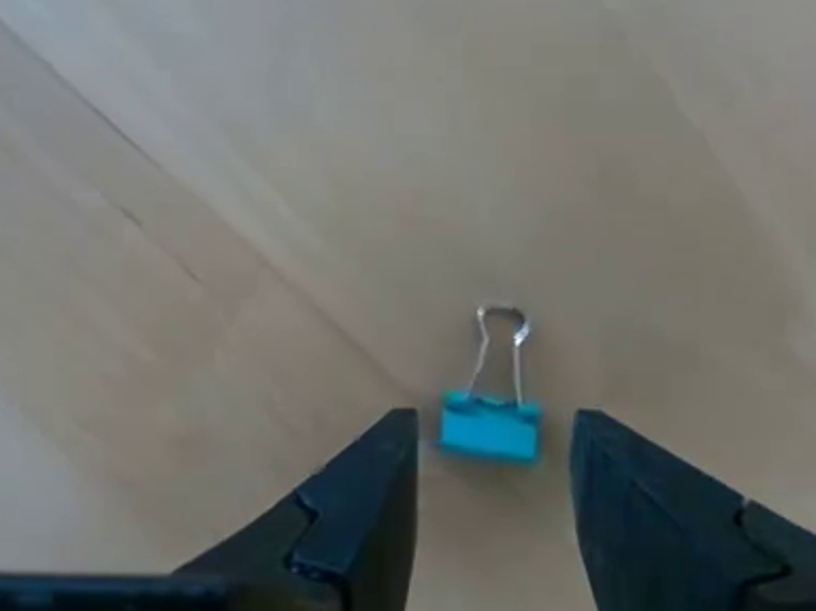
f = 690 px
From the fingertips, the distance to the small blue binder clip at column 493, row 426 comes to 0.3in.
